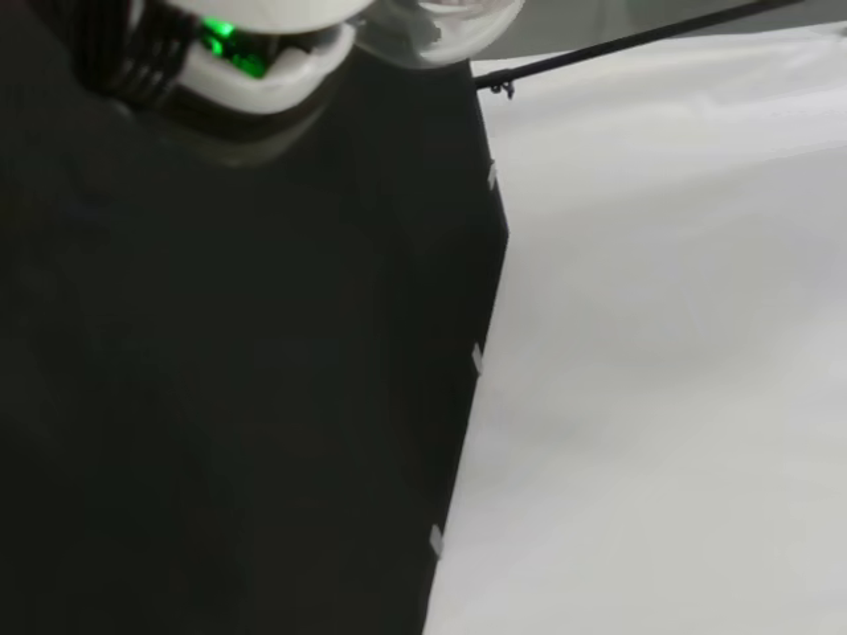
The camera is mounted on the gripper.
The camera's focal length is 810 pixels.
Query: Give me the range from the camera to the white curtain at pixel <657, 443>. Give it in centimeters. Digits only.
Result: 90.3
